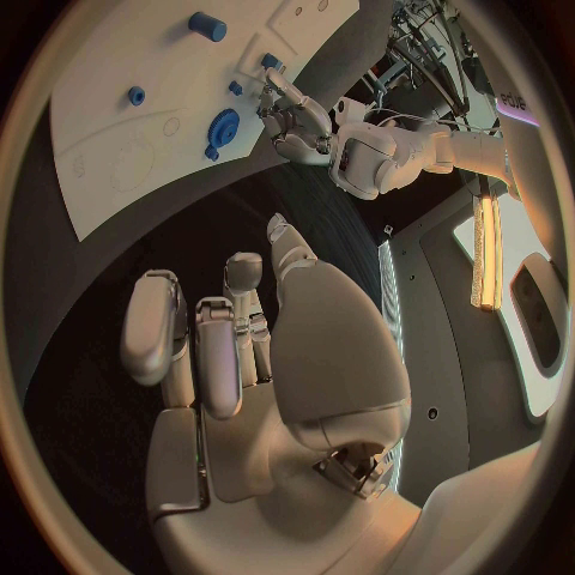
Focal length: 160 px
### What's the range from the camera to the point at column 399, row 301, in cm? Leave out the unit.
160.7

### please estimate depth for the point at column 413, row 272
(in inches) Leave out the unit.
65.7

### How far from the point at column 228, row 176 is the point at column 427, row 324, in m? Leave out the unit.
1.859

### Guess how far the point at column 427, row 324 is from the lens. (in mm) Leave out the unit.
1207

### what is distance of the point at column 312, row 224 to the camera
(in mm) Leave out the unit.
1220

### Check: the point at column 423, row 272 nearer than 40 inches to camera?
no

